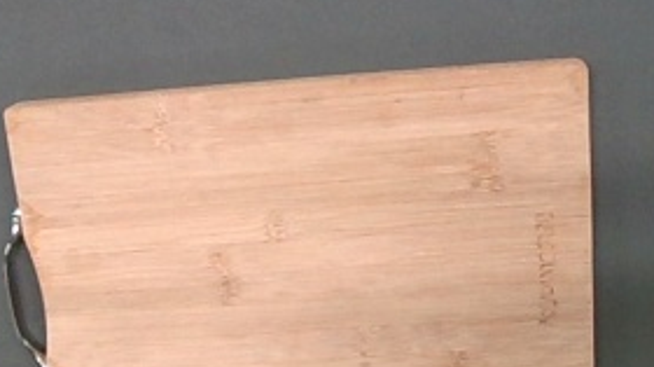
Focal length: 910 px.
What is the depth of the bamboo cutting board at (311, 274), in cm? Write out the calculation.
Actual size ≈ 32.6 cm
Edges: (42, 294), (589, 254)
Apparent size = √((589 - 42)² + (294 - 254)²) = 548 px
Distance from the camera = focal length × actual size / apparent size = 910 × 32.6 / 548 = 54.1 cm
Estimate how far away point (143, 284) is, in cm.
54.3
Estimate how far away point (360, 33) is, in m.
0.510
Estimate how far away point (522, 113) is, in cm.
50.4
